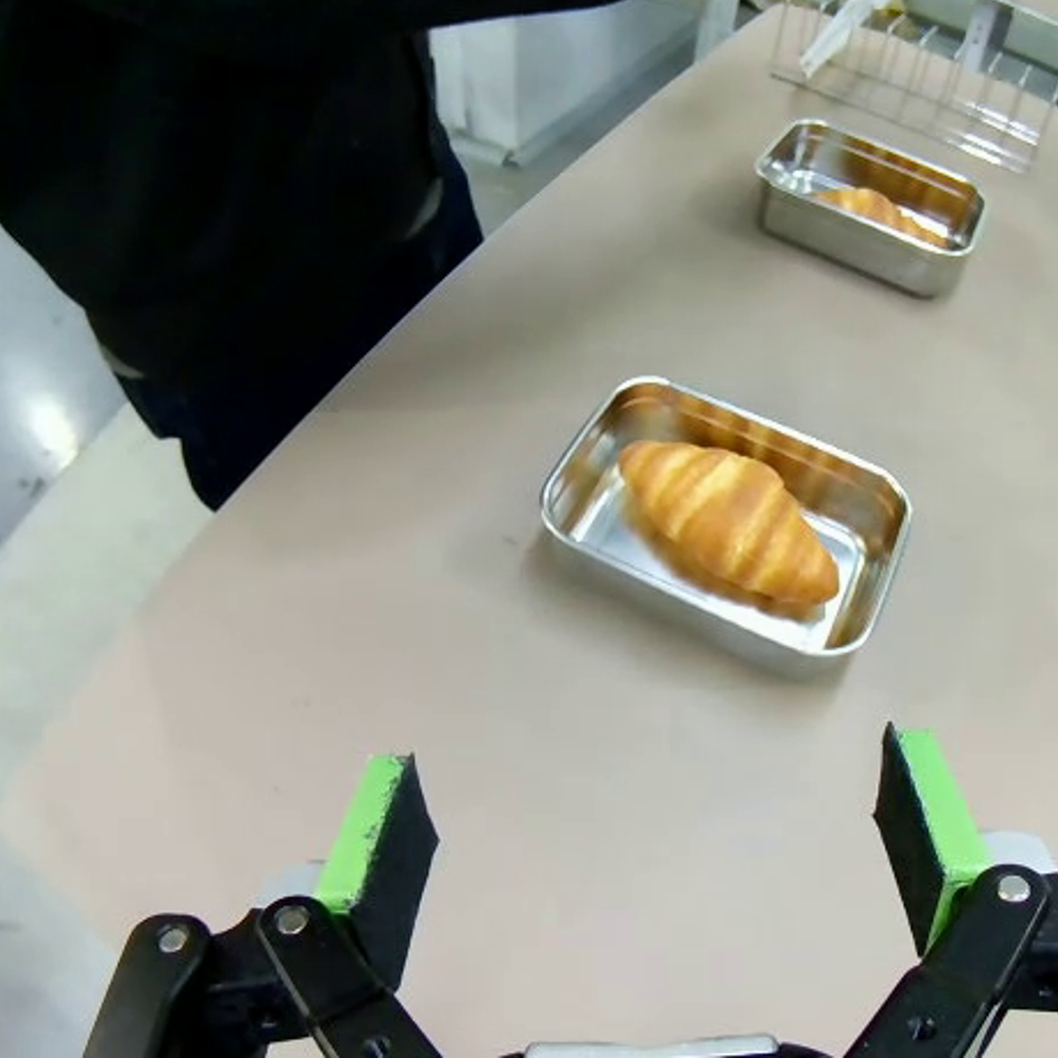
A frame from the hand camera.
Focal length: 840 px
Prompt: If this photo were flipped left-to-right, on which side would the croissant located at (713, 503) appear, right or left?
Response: Left.

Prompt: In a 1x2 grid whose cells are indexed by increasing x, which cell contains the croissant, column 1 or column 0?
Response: Column 1.

